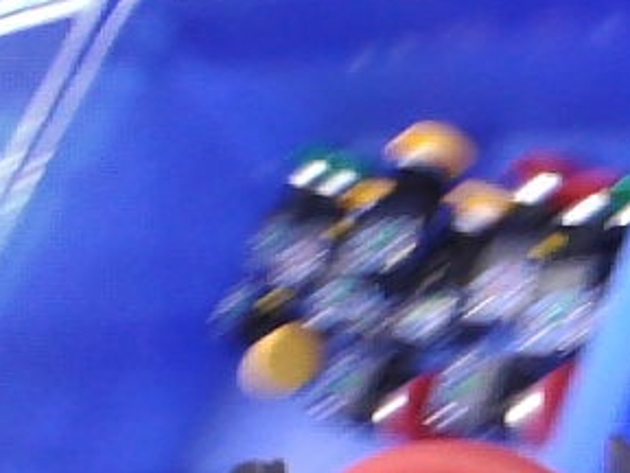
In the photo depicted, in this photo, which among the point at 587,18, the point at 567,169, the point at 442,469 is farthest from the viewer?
the point at 567,169

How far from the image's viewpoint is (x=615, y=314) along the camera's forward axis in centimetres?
22.3

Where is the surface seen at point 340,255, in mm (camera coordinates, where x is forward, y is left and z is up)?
(526, -12, -9)

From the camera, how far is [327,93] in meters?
0.571

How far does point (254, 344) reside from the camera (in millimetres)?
551

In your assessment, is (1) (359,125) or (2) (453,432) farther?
(1) (359,125)

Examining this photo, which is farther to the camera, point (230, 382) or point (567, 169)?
point (230, 382)

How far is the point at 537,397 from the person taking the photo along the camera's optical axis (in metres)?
0.397

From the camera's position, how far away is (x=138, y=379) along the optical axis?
0.588 metres

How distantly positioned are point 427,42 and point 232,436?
0.232 meters

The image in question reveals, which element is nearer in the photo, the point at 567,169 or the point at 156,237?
the point at 567,169

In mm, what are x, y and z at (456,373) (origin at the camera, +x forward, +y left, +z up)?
(444, -59, -57)

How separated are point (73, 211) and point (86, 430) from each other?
0.368 ft

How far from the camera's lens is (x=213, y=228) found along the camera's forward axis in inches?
24.21

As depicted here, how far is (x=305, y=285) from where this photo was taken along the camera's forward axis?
1.791 feet

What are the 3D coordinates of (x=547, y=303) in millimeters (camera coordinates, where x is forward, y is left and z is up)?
(428, -95, -27)

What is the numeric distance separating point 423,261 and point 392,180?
53 millimetres

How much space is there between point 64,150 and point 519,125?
232 mm

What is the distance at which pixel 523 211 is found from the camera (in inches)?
17.98

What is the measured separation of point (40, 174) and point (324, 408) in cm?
18.7

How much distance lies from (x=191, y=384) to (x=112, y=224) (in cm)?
9.9

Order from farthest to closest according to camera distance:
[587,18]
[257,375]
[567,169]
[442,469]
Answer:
[257,375], [567,169], [587,18], [442,469]

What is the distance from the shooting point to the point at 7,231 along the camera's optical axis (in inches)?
21.71
